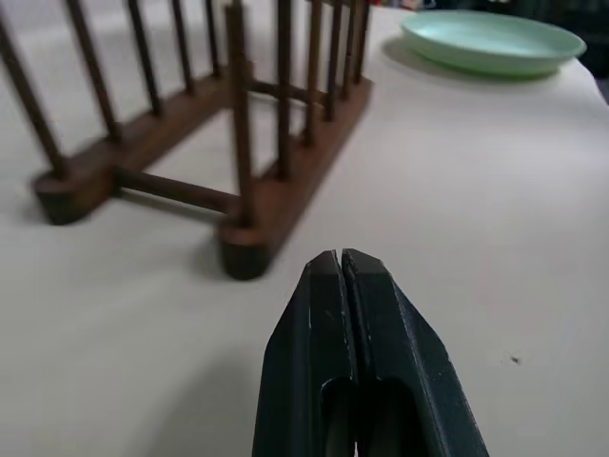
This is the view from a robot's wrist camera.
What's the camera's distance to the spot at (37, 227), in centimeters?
Approx. 17.8 centimeters
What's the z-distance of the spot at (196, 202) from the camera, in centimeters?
Approx. 18.2 centimeters
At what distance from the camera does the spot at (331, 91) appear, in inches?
Approx. 8.9 inches
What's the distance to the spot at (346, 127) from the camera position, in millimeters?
Approx. 242 millimeters
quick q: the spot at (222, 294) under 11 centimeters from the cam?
Nope
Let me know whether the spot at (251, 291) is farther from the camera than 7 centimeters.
Yep
